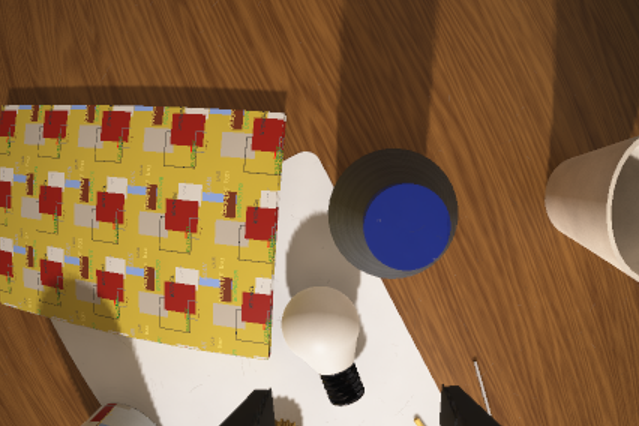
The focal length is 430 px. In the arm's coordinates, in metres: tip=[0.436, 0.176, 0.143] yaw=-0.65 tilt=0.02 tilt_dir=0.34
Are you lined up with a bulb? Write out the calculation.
Bulb: at (326, 339)
Spot straight below the gripper: (352, 285)
Error right in the picture ≈ -0.017 m
Error up in the picture ≈ -0.019 m
Picture right, in the arm's axes = (cos(yaw), sin(yaw)) = (cos(-0.65), sin(-0.65)) = (0.796, -0.605)
Picture up, in the arm's axes = (-sin(yaw), cos(yaw)) = (0.605, 0.796)
Move = error right * picture right + error up * picture up = -0.017 * (0.796, -0.605) + (-0.019) * (0.605, 0.796) = (-0.025, -0.005) m
New position = tip + move = (0.436, 0.176) + (-0.025, -0.005) = (0.411, 0.171) m
Length of the move = sqrt((-0.025)^2 + (-0.005)^2) = 0.025 m
Lined up (within 0.02 m)? 0.025 >= 0.02, so no
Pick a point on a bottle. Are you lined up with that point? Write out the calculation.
Bottle: at (393, 215)
Spot straight below the gripper: (352, 285)
Error right in the picture ≈ 0.013 m
Error up in the picture ≈ 0.064 m
Picture right, in the arm's axes = (cos(yaw), sin(yaw)) = (cos(-0.65), sin(-0.65)) = (0.796, -0.605)
Picture up, in the arm's axes = (-sin(yaw), cos(yaw)) = (0.605, 0.796)
Move = error right * picture right + error up * picture up = 0.013 * (0.796, -0.605) + 0.064 * (0.605, 0.796) = (0.049, 0.043) m
New position = tip + move = (0.436, 0.176) + (0.049, 0.043) = (0.485, 0.219) m
Length of the move = sqrt(0.049^2 + 0.043^2) = 0.065 m
Lined up (within 0.02 m)? 0.065 >= 0.02, so no
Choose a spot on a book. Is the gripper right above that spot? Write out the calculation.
Book: at (143, 221)
Spot straight below the gripper: (352, 285)
Error right in the picture ≈ -0.146 m
Error up in the picture ≈ 0.047 m
Picture right, in the arm's axes = (cos(yaw), sin(yaw)) = (cos(-0.65), sin(-0.65)) = (0.796, -0.605)
Picture up, in the arm's axes = (-sin(yaw), cos(yaw)) = (0.605, 0.796)
Move = error right * picture right + error up * picture up = -0.146 * (0.796, -0.605) + 0.047 * (0.605, 0.796) = (-0.088, 0.126) m
New position = tip + move = (0.436, 0.176) + (-0.088, 0.126) = (0.348, 0.302) m
Length of the move = sqrt((-0.088)^2 + 0.126^2) = 0.154 m
Lined up (within 0.02 m)? 0.154 >= 0.02, so no
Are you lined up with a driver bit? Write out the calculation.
Driver bit: at (482, 387)
Spot straight below the gripper: (352, 285)
Error right in the picture ≈ 0.098 m
Error up in the picture ≈ -0.085 m
Picture right, in the arm's axes = (cos(yaw), sin(yaw)) = (cos(-0.65), sin(-0.65)) = (0.796, -0.605)
Picture up, in the arm's axes = (-sin(yaw), cos(yaw)) = (0.605, 0.796)
Move = error right * picture right + error up * picture up = 0.098 * (0.796, -0.605) + (-0.085) * (0.605, 0.796) = (0.027, -0.127) m
New position = tip + move = (0.436, 0.176) + (0.027, -0.127) = (0.463, 0.049) m
Length of the move = sqrt(0.027^2 + (-0.127)^2) = 0.130 m
Lined up (within 0.02 m)? 0.130 >= 0.02, so no
